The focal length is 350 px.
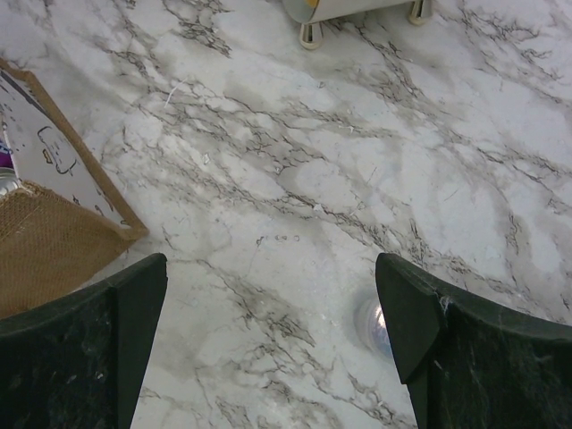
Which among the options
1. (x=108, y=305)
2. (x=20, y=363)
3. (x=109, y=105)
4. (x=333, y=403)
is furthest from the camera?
(x=109, y=105)

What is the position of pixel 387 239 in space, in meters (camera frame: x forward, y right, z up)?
(0.346, 0.098, -0.023)

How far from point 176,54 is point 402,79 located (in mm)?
245

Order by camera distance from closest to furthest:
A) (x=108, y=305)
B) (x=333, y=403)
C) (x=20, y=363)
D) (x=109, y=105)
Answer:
(x=20, y=363), (x=108, y=305), (x=333, y=403), (x=109, y=105)

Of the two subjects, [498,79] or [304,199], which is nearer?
[304,199]

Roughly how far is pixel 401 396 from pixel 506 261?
0.546ft

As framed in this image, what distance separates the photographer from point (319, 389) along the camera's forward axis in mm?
319

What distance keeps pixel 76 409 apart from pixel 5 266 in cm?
20.2

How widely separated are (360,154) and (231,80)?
6.17 inches

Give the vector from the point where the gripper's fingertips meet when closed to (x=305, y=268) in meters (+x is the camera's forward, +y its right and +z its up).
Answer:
(0.189, 0.024, -0.032)

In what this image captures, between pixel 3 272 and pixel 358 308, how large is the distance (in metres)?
0.282

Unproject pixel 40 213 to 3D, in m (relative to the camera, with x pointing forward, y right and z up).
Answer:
(0.207, -0.147, 0.002)

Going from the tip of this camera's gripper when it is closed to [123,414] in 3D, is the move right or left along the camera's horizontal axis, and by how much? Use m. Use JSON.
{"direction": "left", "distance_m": 0.044}

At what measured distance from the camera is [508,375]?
0.063 m

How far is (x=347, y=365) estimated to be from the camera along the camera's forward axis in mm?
324

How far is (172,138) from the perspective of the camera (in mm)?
358

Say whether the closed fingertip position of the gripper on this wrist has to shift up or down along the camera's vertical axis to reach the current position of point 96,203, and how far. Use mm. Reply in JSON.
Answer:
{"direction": "up", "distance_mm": 29}

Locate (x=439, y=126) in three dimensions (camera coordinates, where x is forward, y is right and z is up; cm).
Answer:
(36.9, 16.0, 9.5)

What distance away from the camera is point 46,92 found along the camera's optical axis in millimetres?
362

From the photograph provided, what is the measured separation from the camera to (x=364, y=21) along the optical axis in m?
0.389

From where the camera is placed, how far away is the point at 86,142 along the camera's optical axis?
13.95 inches

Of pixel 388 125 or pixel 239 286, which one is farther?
pixel 388 125

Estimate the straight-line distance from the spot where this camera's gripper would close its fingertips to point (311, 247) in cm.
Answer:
19.6

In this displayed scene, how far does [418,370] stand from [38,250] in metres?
0.248

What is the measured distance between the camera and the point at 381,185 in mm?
356

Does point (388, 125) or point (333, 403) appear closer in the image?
point (333, 403)

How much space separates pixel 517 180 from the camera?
1.186ft
